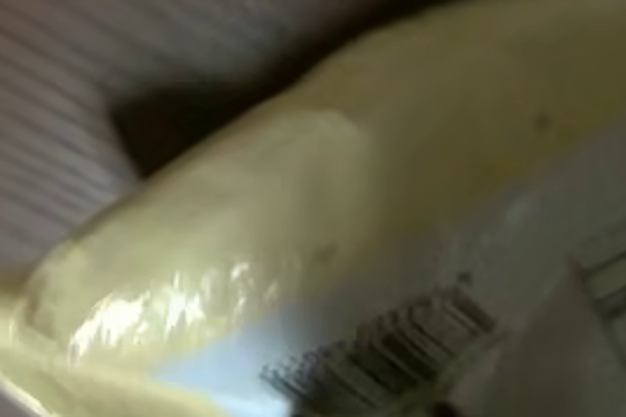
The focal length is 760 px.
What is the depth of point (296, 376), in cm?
10.7
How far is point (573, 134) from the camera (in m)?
0.097
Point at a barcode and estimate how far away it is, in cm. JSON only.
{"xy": [348, 380], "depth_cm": 10.7}
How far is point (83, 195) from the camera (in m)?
0.121
